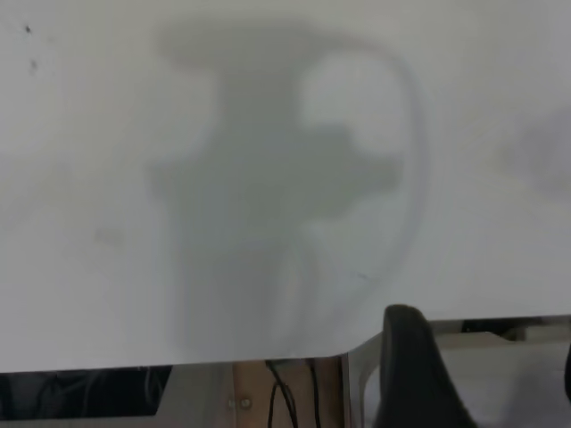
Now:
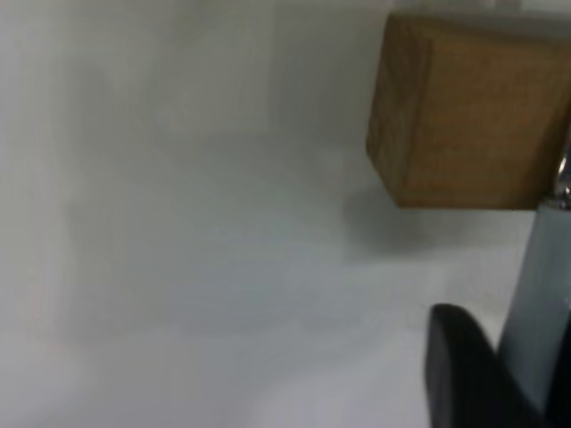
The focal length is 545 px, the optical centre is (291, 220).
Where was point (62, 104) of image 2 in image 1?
out of view
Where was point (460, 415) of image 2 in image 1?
on the gripper
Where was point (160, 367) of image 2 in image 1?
[328, 27]
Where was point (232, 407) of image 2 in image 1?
[361, 56]
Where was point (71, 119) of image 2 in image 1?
out of view
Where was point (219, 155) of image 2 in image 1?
out of view
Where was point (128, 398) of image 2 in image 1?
[312, 47]
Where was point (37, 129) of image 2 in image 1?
out of view
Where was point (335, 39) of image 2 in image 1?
out of view
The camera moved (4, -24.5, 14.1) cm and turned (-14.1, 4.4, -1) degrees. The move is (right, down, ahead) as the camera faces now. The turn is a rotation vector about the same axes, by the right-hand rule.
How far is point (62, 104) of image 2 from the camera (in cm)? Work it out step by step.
Match in image 1: out of view, so can't triangulate
Depth ≈ 12.5 cm
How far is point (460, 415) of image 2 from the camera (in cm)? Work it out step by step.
Match in image 1: it moves with the camera, so can't triangulate
Depth ≈ 8.1 cm
